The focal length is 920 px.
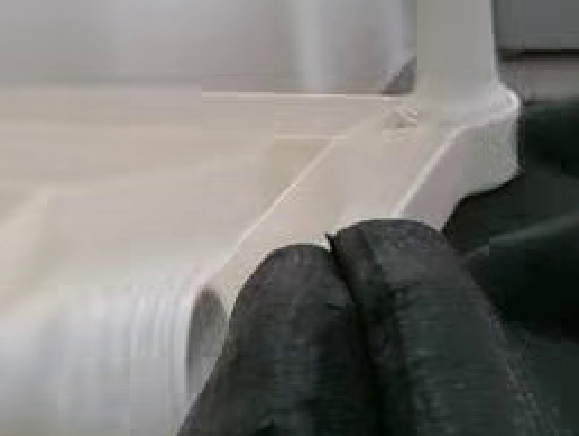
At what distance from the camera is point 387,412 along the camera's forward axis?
66mm

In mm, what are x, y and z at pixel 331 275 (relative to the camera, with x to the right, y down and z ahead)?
(4, 5, 83)

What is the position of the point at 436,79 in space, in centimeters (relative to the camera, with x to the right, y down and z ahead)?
(7.4, -7.0, 46.1)

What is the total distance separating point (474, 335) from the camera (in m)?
0.07

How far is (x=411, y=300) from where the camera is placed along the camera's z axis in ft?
0.24

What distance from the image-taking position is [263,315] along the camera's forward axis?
75 millimetres

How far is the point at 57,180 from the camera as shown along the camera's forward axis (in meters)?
0.44

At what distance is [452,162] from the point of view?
15.21 inches

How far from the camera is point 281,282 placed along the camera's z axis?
0.08 m

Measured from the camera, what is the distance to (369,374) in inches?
2.75

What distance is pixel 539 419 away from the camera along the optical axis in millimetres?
63
